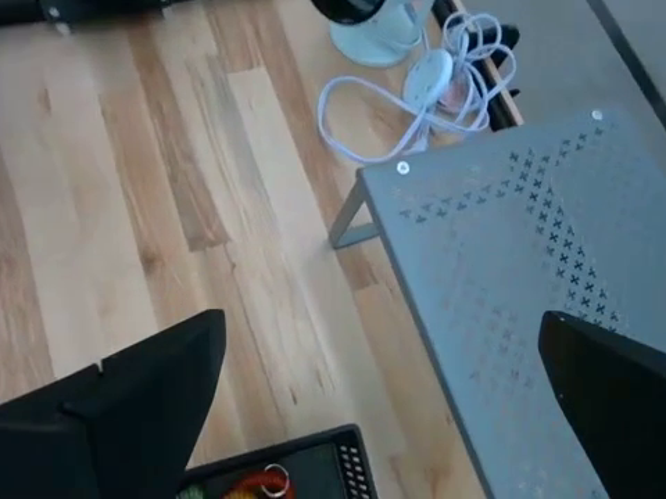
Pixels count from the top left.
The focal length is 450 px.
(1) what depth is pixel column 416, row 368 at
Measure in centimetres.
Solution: 42.4
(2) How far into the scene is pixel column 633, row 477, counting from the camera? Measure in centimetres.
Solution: 7.6
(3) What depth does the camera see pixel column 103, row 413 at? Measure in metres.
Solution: 0.062
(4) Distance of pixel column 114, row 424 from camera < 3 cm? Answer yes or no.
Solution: no
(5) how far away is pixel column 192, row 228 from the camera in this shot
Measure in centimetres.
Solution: 43.3
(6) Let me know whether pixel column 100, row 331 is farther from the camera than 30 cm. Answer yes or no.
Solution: yes
